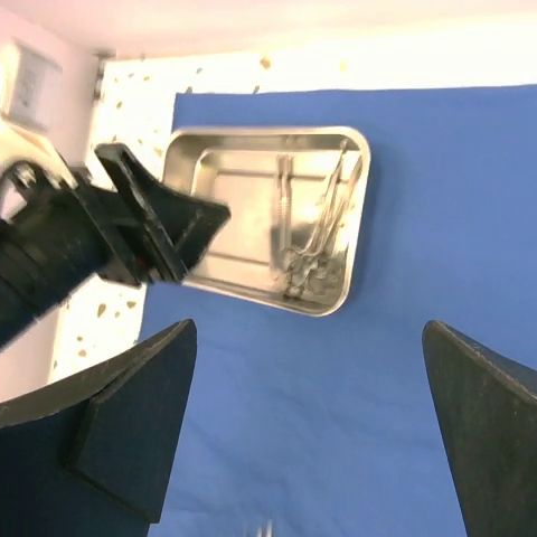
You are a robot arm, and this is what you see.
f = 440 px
### How far is it from the fingertips to the small shiny steel tray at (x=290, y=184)? I need it in centimetres.
32 cm

